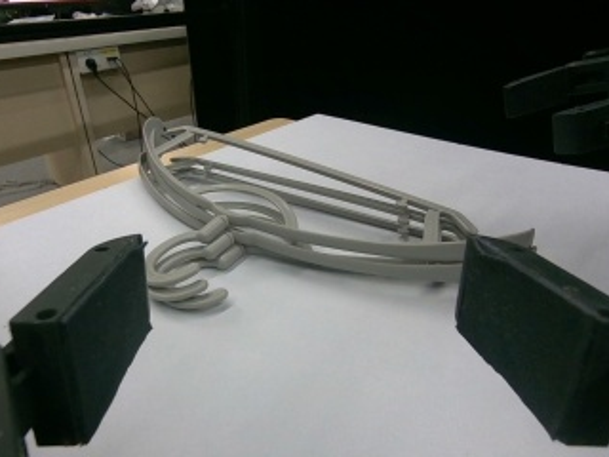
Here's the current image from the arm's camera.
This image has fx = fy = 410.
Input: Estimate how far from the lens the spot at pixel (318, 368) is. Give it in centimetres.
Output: 25.1 cm
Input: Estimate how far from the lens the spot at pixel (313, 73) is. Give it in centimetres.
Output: 130.2 cm
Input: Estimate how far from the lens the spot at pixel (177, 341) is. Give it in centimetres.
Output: 26.4 cm
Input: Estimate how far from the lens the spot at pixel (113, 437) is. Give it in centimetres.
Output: 20.6 cm
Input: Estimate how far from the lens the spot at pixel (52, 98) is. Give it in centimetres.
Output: 144.3 cm
